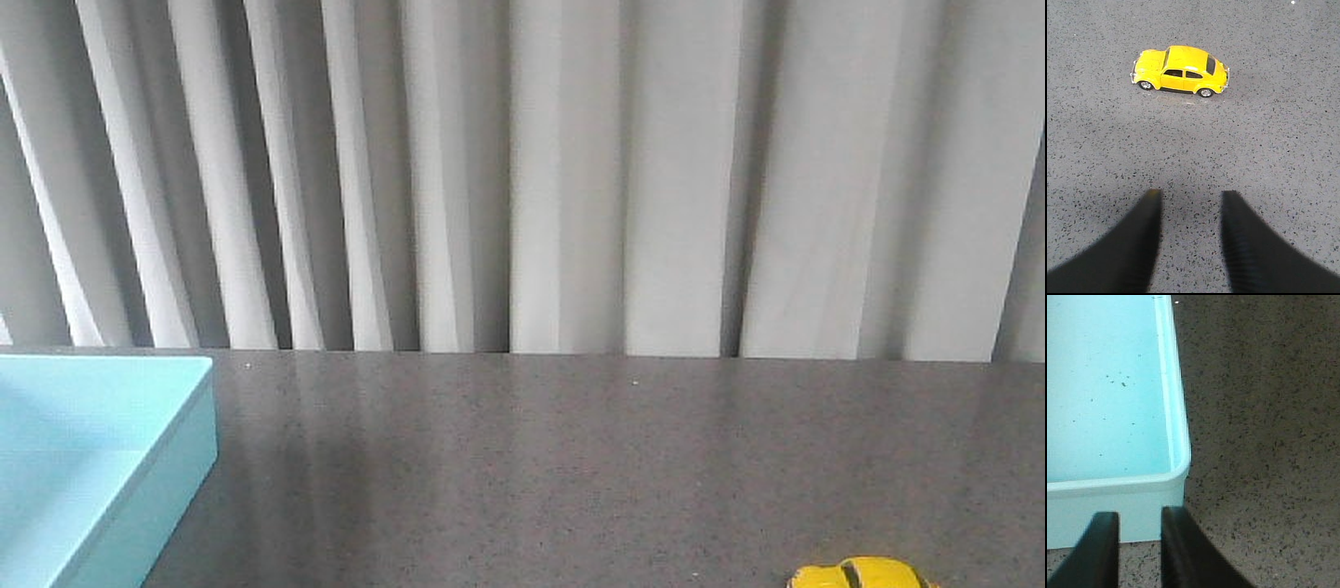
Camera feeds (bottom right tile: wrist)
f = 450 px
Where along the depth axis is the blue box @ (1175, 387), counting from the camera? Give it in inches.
9.9 inches
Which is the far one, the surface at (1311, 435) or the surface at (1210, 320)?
the surface at (1210, 320)
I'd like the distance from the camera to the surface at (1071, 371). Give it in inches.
15.3 inches
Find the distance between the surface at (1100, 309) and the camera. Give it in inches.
17.0 inches
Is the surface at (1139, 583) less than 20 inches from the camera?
yes
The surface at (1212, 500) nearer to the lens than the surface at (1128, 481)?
no
